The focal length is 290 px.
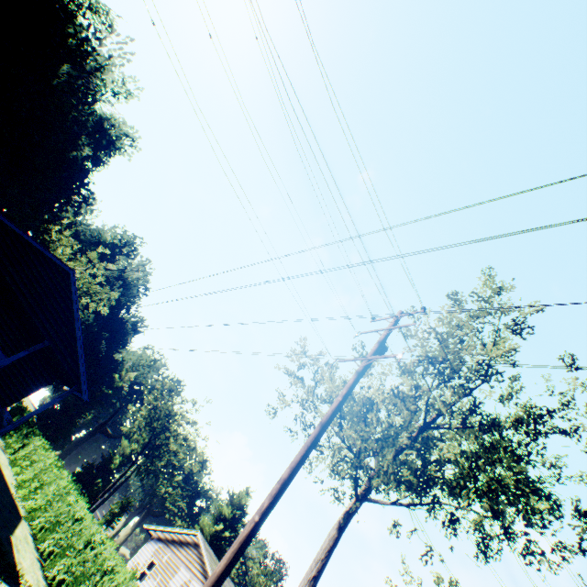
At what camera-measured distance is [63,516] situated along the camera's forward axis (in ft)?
50.9

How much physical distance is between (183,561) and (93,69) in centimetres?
5858

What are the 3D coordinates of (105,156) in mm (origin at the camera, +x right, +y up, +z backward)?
(-37465, 27389, -58625)

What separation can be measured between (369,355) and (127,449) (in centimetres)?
8299

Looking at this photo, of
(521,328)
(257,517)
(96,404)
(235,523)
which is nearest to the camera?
(257,517)

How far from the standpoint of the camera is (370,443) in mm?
12680

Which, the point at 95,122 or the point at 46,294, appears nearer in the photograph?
the point at 46,294

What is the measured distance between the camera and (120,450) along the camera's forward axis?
71688mm

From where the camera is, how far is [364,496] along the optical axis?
13.7 meters

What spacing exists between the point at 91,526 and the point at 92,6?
65.8m

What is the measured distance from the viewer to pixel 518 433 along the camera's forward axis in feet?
49.4

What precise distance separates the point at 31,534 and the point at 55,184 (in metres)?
49.0

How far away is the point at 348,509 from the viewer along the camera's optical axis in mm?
13539

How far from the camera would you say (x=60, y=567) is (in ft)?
41.1

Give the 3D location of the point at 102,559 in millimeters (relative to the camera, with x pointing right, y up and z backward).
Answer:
(-7941, -11026, -12188)

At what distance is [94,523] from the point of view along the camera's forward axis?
47.1 ft

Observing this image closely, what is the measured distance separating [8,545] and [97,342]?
157 ft

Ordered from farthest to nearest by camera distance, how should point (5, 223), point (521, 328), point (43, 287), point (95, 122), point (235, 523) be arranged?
point (235, 523)
point (95, 122)
point (521, 328)
point (43, 287)
point (5, 223)

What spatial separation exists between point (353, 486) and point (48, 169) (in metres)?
52.0

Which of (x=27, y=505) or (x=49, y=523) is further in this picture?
(x=27, y=505)

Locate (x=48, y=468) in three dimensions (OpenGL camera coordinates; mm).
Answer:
(-17333, -12343, -20734)

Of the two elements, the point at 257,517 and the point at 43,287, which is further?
the point at 43,287

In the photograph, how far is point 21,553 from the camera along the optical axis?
12.0 m
